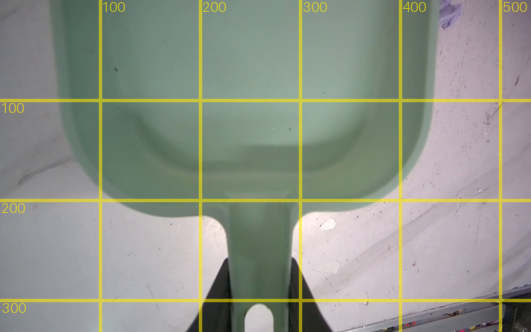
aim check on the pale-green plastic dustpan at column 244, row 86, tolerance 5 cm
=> no
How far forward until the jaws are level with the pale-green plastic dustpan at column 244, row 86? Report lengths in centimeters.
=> around 4.0 cm
